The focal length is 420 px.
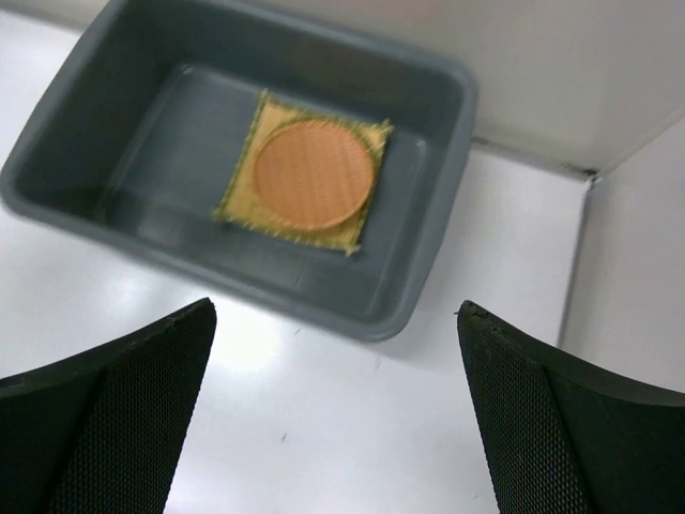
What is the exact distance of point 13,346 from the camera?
57.7cm

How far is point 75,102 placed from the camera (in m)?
0.532

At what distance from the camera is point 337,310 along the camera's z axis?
1.927 ft

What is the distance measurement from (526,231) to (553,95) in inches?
7.64

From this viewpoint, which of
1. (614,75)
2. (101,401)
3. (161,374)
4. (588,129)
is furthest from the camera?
(588,129)

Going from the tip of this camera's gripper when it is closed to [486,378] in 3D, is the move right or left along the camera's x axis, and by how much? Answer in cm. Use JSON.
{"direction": "right", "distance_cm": 4.3}

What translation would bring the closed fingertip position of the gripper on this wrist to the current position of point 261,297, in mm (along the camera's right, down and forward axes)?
(-92, 28, 306)

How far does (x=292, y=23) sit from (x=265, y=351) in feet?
1.446

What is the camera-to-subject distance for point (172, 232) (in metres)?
0.614

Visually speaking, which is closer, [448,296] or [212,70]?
[448,296]

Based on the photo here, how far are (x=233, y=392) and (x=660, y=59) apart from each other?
2.120 ft

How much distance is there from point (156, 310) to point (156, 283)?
1.53 inches

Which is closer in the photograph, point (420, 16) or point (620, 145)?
point (420, 16)

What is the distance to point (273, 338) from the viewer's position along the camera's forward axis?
58.5 cm

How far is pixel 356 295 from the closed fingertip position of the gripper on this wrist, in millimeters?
445

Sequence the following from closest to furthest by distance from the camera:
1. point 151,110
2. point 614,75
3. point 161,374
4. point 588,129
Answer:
point 161,374 → point 614,75 → point 588,129 → point 151,110

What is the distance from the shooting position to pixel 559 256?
2.046ft

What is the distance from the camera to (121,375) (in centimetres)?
8.9

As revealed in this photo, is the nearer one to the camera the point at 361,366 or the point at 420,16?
the point at 420,16

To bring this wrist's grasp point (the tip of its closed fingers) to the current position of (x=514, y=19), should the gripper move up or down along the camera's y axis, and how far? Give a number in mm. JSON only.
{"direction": "up", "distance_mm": 279}

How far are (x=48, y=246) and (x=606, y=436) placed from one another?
73.7 cm

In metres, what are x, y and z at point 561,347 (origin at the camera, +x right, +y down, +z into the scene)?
(0.296, 0.132, 0.589)

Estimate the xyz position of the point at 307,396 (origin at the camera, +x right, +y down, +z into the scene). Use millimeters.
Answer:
(-60, 192, 566)

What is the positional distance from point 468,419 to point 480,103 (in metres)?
0.443

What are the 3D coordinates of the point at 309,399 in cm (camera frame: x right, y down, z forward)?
(-5.7, 19.6, 56.4)

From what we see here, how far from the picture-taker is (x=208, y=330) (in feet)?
0.467

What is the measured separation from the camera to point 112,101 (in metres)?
0.587
